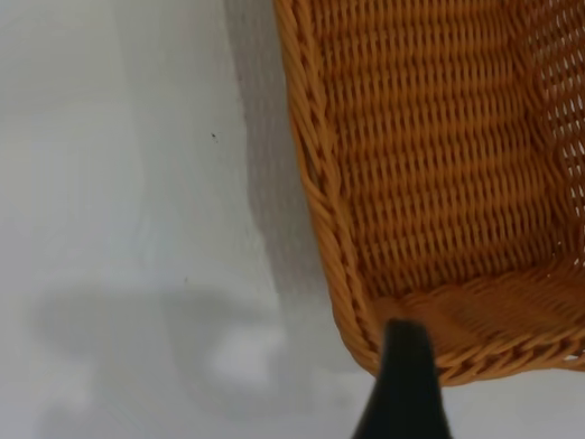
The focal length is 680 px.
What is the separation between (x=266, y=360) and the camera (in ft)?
1.218

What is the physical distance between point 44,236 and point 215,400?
12.2cm

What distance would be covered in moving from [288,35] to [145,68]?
112 mm

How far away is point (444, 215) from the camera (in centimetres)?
38.1

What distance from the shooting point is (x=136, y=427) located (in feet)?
1.166

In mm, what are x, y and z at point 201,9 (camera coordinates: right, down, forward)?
(-52, -120, 395)

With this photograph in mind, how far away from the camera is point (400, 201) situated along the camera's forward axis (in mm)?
379

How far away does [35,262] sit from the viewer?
0.359m

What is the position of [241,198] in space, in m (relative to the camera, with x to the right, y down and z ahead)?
(-0.028, -0.012, 0.382)

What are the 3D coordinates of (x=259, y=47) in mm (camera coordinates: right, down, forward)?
(-19, -99, 397)

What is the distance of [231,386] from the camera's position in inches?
14.42

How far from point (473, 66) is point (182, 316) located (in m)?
0.217

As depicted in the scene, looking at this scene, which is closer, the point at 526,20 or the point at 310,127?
the point at 310,127

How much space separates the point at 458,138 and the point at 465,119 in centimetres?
1.3

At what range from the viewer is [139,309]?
36.4cm

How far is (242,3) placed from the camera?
1.310 ft

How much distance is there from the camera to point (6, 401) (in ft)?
1.140

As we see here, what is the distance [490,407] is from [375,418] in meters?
0.323

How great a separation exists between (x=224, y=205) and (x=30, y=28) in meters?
0.139
